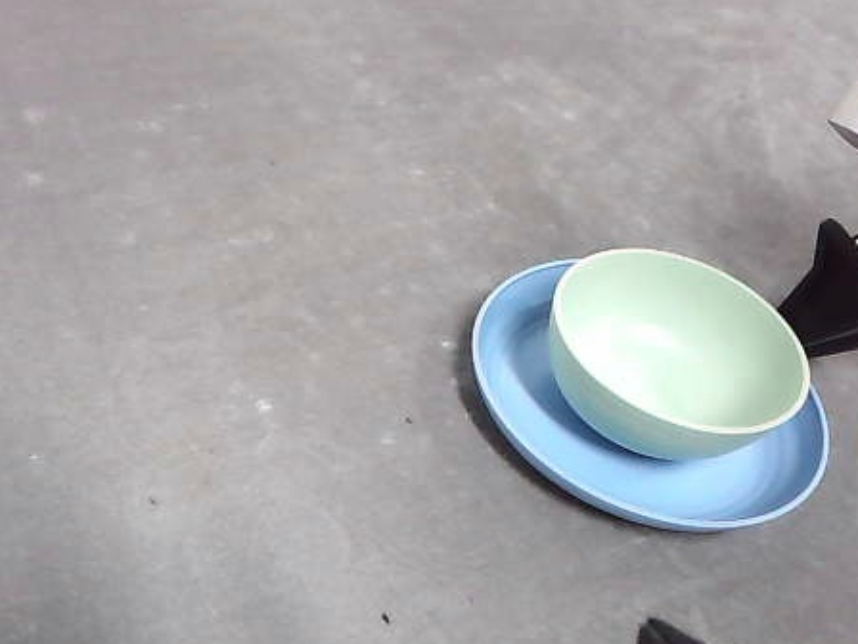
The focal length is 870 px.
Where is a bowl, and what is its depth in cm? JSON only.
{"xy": [678, 351], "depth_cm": 51.9}
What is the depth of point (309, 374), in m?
0.482
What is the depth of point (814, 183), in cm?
68.8
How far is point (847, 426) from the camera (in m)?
0.521
